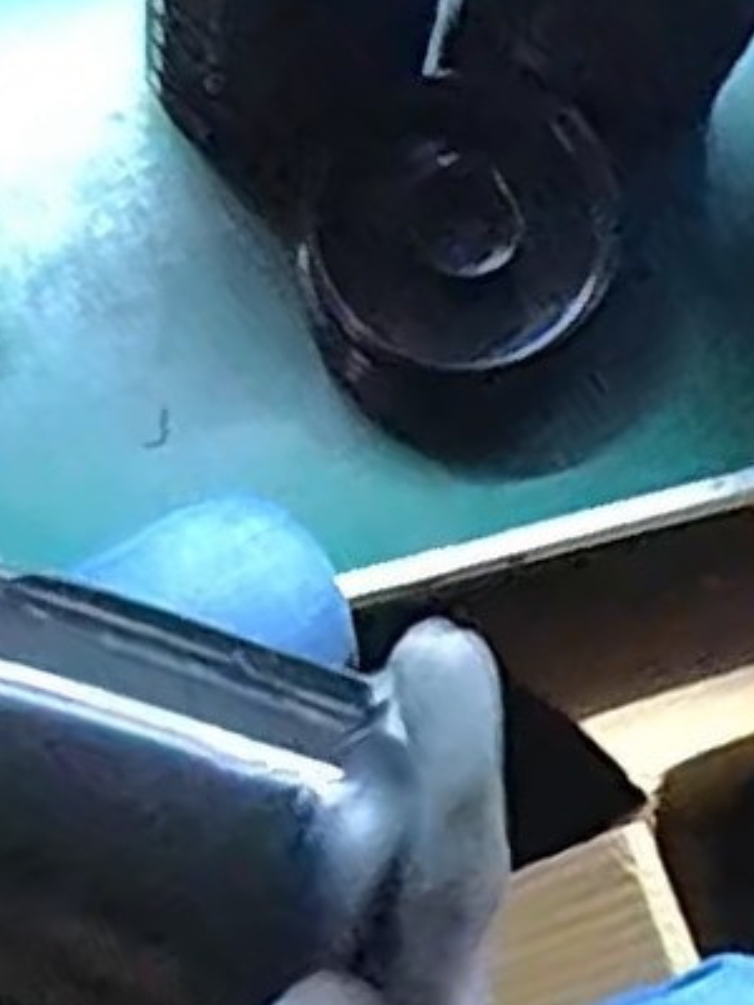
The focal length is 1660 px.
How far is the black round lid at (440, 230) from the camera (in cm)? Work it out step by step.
Endpoints: (299, 240), (620, 238)
Real span ~ 13.2 cm
Span in the image = sqrt((620 - 299)**2 + (240 - 238)**2) = 321 px
Depth = focal length * real span / span in the image = 1660 * 13.2 / 321 = 68.3 cm
